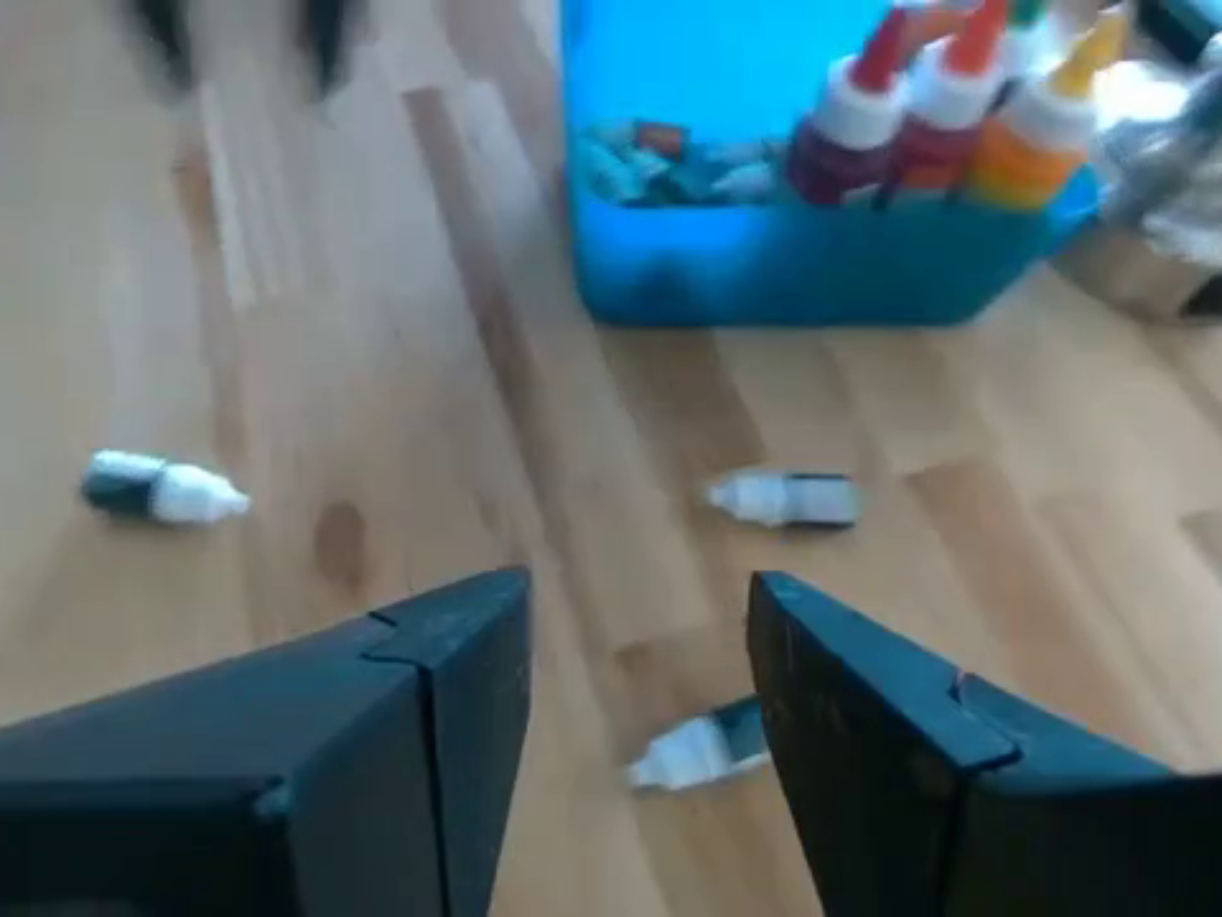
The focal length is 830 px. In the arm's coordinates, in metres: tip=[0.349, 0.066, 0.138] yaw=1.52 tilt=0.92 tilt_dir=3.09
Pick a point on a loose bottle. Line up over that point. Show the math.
Loose bottle: pixel (698, 747)
Where the gripper would land: (608, 803)
Offset right in the image ≈ 0.025 m
Offset up in the image ≈ 0.013 m
Image right, in the arm's axes = (cos(yaw), sin(yaw)) = (cos(1.52), sin(1.52)) = (0.051, 0.999)
Image up, in the arm's axes = (-sin(yaw), cos(yaw)) = (-0.999, 0.051)
Move = offset right * image right + offset up * image up = 0.025 * (0.051, 0.999) + 0.013 * (-0.999, 0.051) = (-0.012, 0.026) m
Goal = tip + move = (0.349, 0.066) + (-0.012, 0.026) = (0.337, 0.092) m
Length of the move = sqrt((-0.012)^2 + 0.026^2) = 0.029 m
Lined up already (within 0.02 m)? 0.029 >= 0.02, so no
